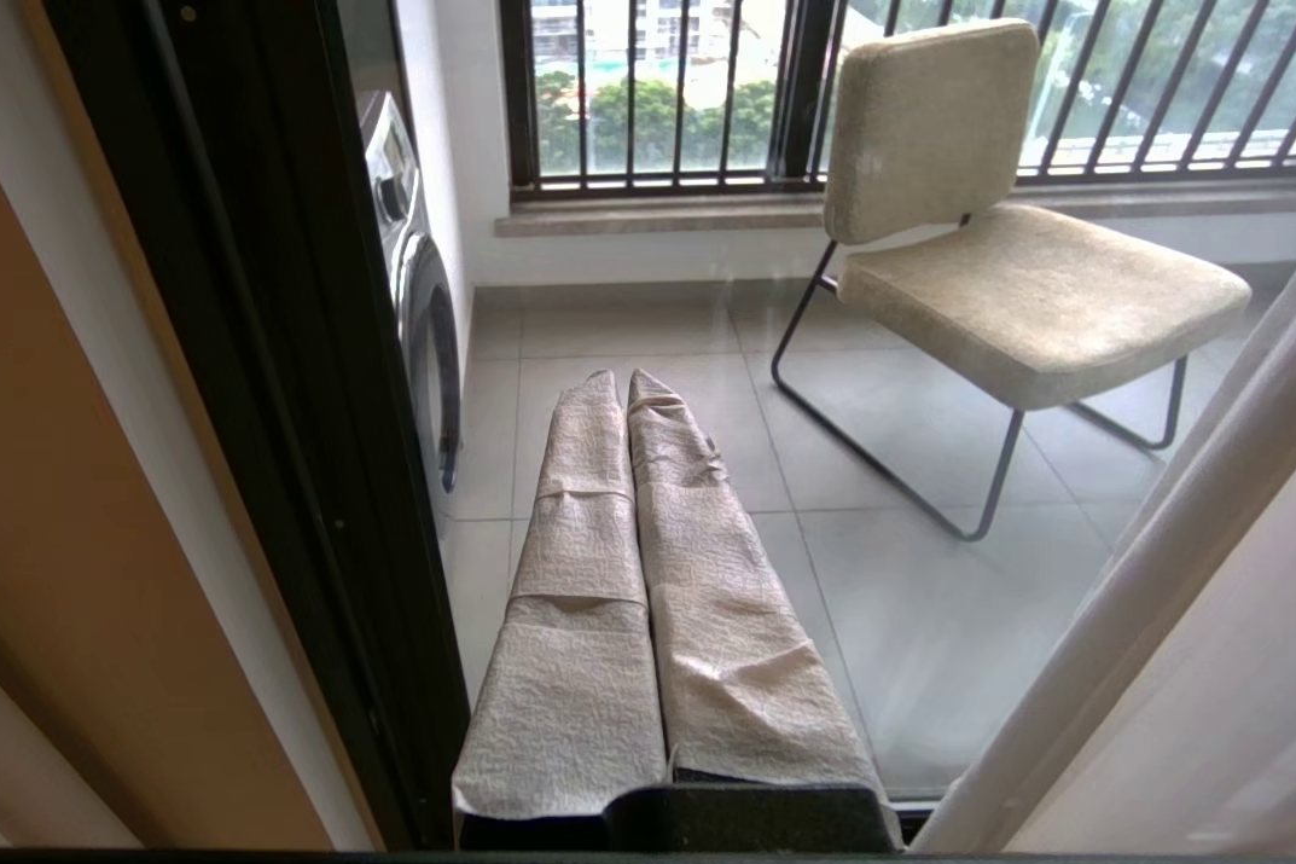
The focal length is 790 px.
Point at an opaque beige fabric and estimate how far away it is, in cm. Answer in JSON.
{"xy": [1056, 306], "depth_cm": 148.9}
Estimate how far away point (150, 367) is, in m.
0.468
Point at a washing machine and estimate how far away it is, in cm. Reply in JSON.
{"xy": [417, 273], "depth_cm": 110.3}
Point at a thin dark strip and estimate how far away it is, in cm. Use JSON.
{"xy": [1216, 92], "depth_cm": 199.5}
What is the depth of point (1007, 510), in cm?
163.3
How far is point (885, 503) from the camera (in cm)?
166.2
